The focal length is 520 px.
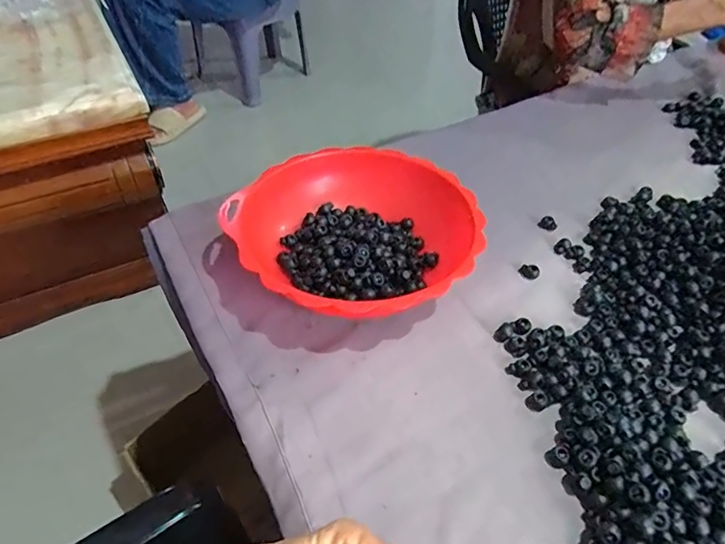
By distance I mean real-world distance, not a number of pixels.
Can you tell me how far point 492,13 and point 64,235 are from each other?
3.312ft

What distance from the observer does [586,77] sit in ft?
3.067

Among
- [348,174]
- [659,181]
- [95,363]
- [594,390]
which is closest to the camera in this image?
[594,390]

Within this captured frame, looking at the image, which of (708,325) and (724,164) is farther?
(724,164)

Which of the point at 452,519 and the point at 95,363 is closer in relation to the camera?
the point at 452,519

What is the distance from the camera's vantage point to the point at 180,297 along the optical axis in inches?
21.47

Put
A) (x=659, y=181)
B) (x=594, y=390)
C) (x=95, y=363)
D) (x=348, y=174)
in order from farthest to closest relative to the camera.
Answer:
(x=95, y=363)
(x=659, y=181)
(x=348, y=174)
(x=594, y=390)

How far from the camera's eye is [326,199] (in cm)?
60.2

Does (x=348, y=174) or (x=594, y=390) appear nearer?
(x=594, y=390)

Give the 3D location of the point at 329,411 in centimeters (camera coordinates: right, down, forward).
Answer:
(-2.8, 11.8, 43.6)

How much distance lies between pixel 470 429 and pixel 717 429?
212mm

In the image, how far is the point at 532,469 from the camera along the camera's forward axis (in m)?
0.412

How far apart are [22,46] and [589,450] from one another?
1.288 meters

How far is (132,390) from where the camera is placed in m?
1.044

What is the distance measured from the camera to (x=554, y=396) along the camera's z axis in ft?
1.472

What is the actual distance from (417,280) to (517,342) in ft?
0.366

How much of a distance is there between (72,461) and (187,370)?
38.0 cm

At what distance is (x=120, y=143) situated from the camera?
101.3 centimetres

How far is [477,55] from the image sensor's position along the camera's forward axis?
3.730 ft

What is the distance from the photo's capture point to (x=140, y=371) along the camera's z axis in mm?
1079

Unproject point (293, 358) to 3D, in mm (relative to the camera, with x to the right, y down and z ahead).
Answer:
(-64, 80, 476)

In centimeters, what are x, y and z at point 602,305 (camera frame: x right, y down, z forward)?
(24.2, 3.4, 52.1)

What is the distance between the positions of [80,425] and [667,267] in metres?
1.200
